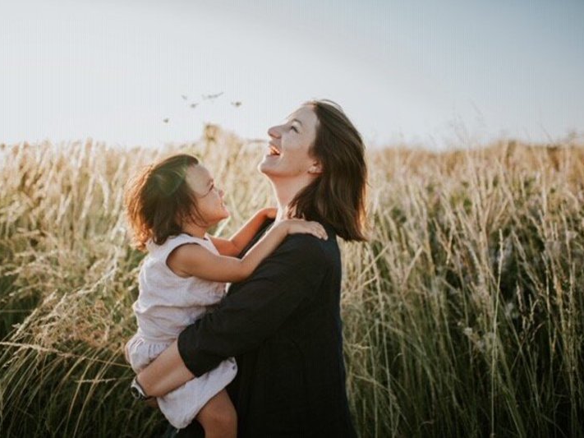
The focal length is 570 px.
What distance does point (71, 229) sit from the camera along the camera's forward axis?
11.6ft

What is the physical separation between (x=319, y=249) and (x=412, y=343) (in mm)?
1309

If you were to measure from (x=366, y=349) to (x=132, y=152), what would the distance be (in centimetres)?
259

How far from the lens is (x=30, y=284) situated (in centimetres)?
289

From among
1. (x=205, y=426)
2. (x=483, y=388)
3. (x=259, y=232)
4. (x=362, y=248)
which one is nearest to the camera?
(x=205, y=426)

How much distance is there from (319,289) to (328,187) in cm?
40

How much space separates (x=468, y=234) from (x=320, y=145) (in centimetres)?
149

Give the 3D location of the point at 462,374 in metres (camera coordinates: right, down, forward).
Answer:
(0.85, 0.78, 2.88)

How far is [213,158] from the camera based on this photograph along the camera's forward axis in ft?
13.5

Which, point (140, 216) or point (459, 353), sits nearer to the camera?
point (140, 216)

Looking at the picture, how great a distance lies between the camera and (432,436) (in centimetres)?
264

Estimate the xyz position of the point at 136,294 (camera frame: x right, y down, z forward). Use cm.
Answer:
(-84, 41, 306)

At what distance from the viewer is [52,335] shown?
88.3 inches

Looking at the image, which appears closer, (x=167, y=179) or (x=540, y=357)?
(x=167, y=179)

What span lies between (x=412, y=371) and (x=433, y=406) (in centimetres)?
19

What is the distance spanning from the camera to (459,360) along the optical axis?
286 cm

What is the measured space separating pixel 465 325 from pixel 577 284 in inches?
21.6

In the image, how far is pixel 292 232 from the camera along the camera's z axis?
5.65ft

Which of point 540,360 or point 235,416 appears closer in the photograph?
point 235,416

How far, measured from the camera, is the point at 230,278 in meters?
1.74

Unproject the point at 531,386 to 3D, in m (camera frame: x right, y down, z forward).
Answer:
(1.08, 0.75, 2.58)

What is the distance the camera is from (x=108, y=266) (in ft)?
8.65

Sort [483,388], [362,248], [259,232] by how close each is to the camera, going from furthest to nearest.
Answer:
1. [362,248]
2. [483,388]
3. [259,232]
